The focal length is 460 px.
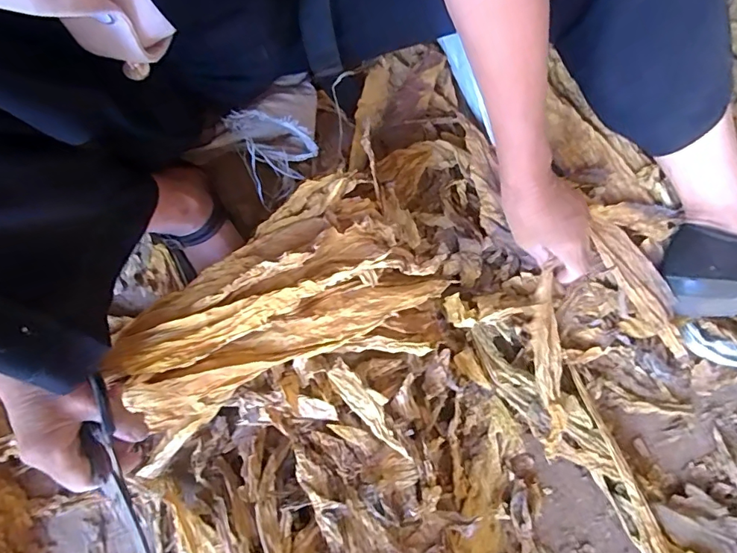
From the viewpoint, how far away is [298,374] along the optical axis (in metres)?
0.443

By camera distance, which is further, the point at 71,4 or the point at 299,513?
the point at 299,513

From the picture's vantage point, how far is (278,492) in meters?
0.442

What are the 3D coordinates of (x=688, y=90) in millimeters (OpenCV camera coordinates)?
(300, -174, 438)

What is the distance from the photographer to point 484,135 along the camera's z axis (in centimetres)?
54.6

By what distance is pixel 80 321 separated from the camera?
0.293 m

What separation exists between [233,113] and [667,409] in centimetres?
58.2

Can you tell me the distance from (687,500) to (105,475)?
0.567m

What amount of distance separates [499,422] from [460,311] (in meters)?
0.138

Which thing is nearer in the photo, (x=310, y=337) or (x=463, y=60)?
(x=310, y=337)

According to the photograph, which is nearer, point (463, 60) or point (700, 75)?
point (700, 75)

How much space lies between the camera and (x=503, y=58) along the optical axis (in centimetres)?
34.8

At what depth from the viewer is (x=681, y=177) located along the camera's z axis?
50.0cm

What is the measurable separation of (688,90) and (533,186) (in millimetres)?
178

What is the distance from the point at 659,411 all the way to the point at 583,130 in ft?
1.073

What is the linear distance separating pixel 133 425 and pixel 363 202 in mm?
275

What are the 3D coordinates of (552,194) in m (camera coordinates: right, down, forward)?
(0.172, -0.077, 0.434)

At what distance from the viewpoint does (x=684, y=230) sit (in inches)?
20.20

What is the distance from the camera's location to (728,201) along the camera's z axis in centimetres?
48.2

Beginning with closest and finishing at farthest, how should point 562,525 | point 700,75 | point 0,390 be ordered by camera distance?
1. point 0,390
2. point 700,75
3. point 562,525

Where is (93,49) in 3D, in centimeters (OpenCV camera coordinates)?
(-14.6, -12.1, 24.7)

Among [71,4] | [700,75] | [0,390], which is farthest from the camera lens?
[700,75]

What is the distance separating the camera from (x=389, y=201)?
47.3 cm
